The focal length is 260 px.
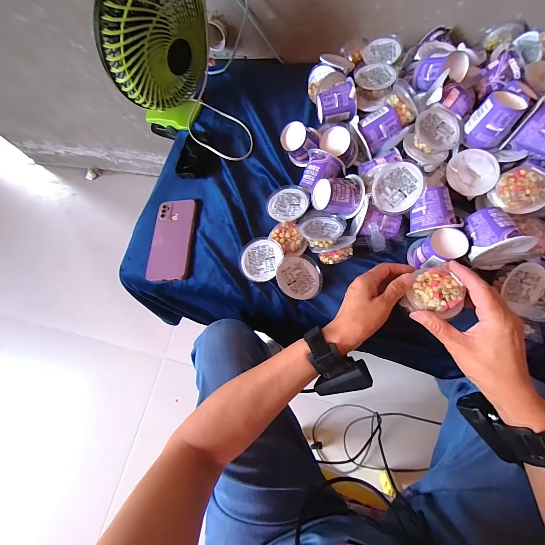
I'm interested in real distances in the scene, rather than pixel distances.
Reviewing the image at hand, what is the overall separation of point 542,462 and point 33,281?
0.942 meters

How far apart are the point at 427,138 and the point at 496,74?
0.531ft

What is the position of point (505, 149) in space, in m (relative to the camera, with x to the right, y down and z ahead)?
(0.344, -0.182, 0.381)

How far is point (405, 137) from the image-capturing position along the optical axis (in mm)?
408

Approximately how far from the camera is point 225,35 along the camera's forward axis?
599mm

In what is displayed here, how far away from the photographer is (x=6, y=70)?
893mm

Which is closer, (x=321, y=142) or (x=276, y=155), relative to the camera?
(x=321, y=142)

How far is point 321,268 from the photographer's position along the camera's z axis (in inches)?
15.96

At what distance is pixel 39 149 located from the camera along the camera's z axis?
1193 mm

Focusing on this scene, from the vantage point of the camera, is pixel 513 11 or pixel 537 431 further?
pixel 513 11

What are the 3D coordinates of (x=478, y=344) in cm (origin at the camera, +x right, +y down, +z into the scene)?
(22.0, 7.6, 27.5)

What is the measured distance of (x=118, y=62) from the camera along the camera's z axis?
1.418 feet

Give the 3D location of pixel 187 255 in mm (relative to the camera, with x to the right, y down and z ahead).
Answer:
(-153, -30, 462)

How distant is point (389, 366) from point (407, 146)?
1.989 feet

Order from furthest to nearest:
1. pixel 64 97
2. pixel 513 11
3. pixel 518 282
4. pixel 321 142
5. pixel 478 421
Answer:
pixel 64 97 > pixel 513 11 > pixel 321 142 > pixel 518 282 > pixel 478 421

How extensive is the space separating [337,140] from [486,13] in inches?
16.19

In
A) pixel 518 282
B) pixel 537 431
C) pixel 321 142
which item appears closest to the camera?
pixel 537 431

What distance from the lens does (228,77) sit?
0.644 meters

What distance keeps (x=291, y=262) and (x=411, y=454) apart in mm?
672

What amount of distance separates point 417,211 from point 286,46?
0.538 m

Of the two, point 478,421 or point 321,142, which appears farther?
point 321,142

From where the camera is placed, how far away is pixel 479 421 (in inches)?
11.93

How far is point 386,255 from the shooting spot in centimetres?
42.0
